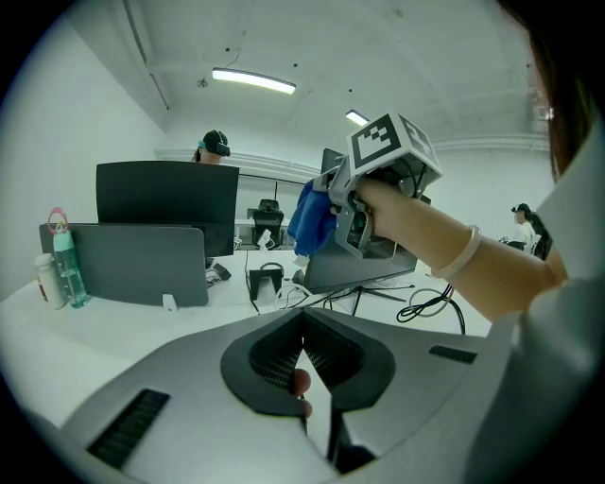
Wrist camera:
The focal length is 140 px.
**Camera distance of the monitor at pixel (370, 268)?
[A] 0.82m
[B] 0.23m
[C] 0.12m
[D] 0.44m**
[D]

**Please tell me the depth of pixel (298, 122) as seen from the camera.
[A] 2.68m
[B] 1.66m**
[A]

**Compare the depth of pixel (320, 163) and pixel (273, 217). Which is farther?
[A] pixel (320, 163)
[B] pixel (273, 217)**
[A]

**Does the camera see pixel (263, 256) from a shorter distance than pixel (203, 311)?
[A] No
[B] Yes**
[A]

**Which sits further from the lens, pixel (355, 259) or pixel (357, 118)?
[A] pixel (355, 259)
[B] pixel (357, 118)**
[B]

